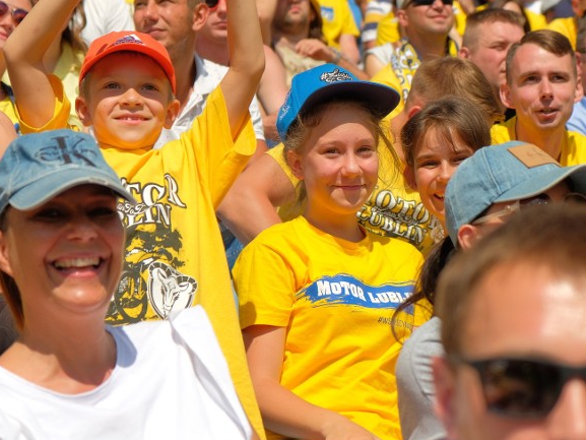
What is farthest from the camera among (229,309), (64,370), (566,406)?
(229,309)

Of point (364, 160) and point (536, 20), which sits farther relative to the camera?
point (536, 20)

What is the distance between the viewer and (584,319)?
9.52 ft

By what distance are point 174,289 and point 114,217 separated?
81.0 inches

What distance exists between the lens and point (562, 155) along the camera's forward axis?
35.1ft

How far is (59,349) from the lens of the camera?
17.2 ft

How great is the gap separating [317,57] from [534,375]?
37.4 feet

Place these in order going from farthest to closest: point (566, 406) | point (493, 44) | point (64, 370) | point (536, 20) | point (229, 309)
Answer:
point (536, 20) → point (493, 44) → point (229, 309) → point (64, 370) → point (566, 406)

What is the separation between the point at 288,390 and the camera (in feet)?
24.0

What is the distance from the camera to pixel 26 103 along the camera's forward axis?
784 centimetres

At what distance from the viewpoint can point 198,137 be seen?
7848 mm

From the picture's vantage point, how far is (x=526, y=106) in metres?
10.7

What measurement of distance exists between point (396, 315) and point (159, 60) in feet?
4.90

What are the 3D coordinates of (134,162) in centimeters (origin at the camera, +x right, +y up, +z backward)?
(-53, 19, -776)

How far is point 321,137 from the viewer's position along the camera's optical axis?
27.0ft

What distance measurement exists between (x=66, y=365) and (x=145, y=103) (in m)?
2.96

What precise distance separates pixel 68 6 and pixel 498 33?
599 centimetres

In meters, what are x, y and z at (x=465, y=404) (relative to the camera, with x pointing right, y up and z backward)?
(0.23, -0.24, -3.03)

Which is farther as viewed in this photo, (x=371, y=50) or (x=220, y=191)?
(x=371, y=50)

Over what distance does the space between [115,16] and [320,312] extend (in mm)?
6568

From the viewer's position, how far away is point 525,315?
2923mm

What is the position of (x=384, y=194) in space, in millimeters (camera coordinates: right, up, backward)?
(365, 101, -9283)
